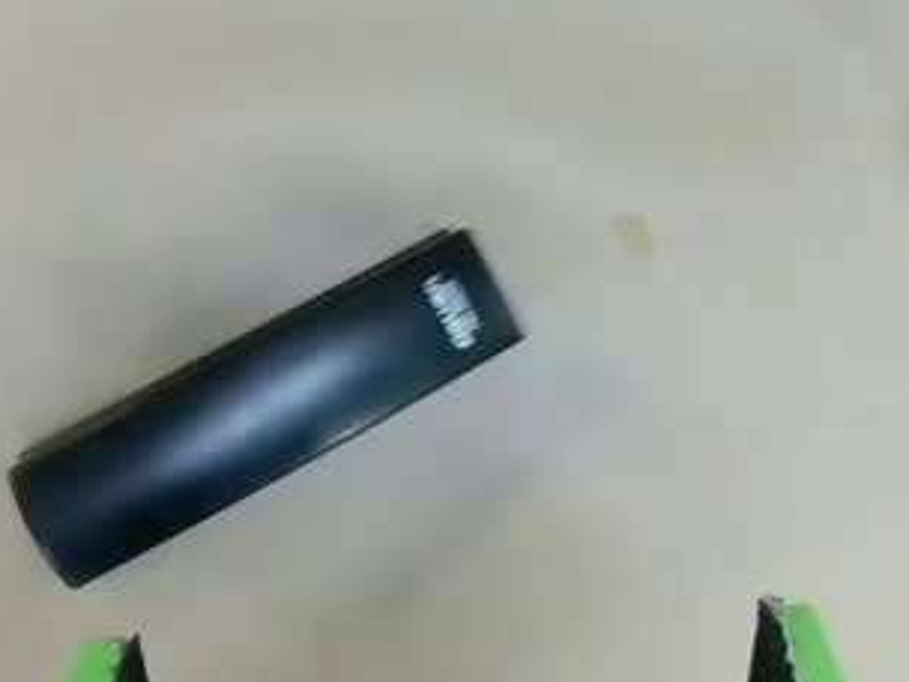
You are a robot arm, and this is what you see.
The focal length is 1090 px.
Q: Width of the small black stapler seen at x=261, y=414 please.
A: 2.9 cm.
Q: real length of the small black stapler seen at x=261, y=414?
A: 10.9 cm.
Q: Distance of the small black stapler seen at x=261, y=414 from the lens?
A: 21.2 cm.
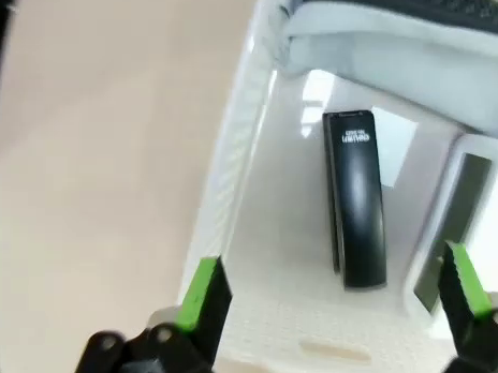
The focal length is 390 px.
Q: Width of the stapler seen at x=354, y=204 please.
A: 3.4 cm.
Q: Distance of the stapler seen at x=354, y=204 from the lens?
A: 24.8 cm.
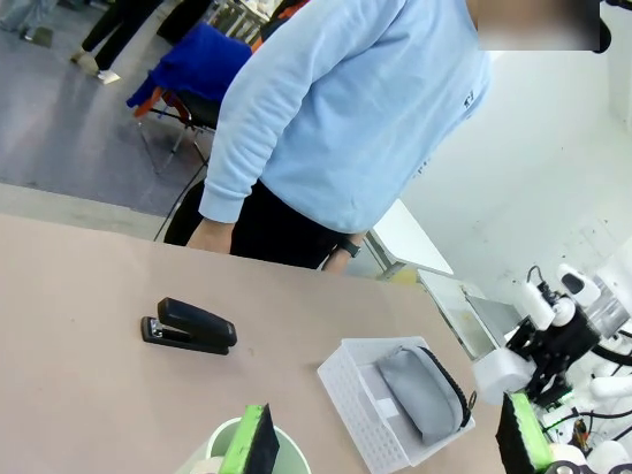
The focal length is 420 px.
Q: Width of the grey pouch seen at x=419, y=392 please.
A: 10.8 cm.
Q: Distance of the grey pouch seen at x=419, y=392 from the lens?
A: 73.8 cm.
